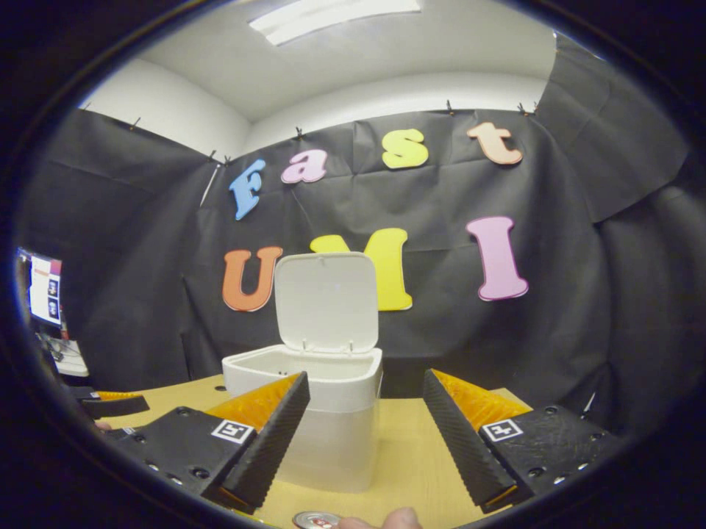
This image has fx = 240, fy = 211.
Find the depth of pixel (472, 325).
23.8 in

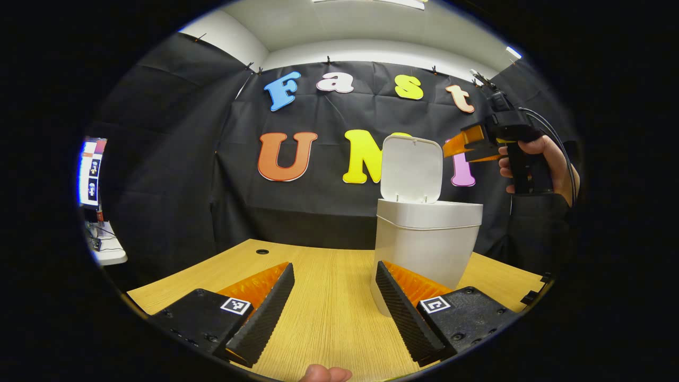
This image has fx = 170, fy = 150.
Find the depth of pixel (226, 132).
27.9 in

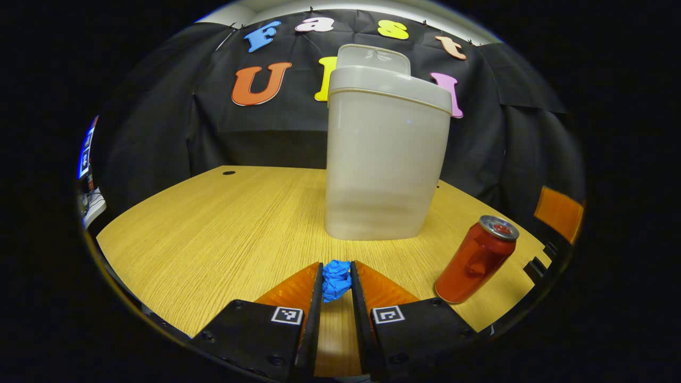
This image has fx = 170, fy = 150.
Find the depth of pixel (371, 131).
7.3 in

